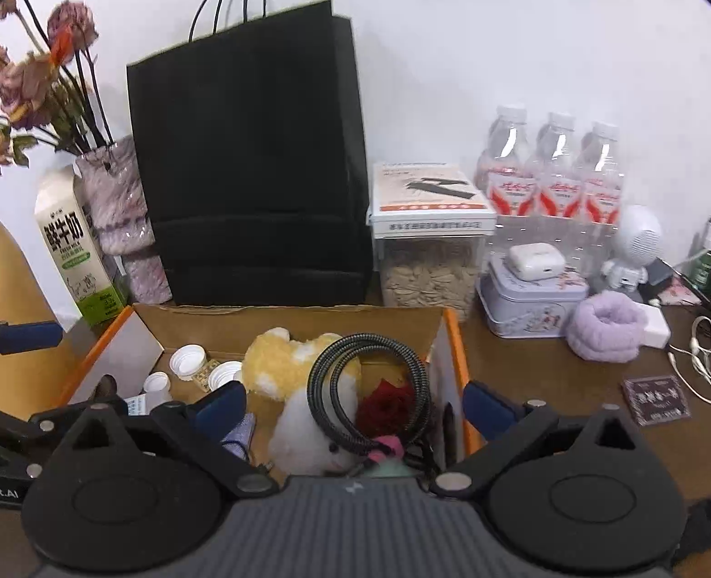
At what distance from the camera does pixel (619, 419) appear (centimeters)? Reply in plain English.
Somewhere near 6.5 cm.

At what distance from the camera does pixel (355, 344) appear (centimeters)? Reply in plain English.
Somewhere near 25.4 cm.

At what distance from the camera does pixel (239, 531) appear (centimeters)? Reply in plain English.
Somewhere near 4.0 cm.

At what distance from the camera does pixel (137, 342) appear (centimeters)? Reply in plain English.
Somewhere near 30.4 cm.

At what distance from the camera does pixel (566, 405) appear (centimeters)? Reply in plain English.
Somewhere near 25.0 cm.

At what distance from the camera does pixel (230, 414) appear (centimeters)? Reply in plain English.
Somewhere near 11.2 cm.

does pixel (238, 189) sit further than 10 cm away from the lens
Yes

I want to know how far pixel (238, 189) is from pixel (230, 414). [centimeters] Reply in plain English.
25.7 cm or so.

